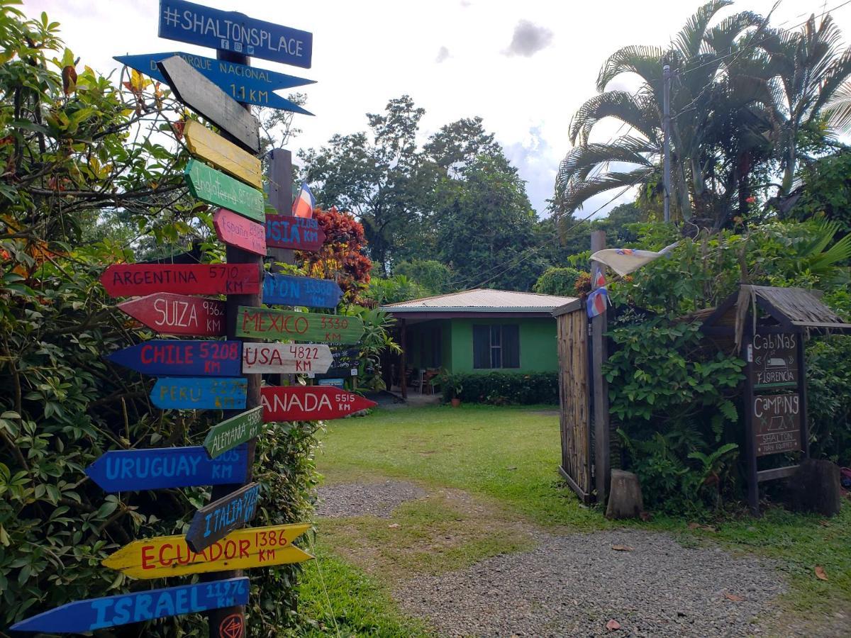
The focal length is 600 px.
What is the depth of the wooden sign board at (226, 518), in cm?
228.3
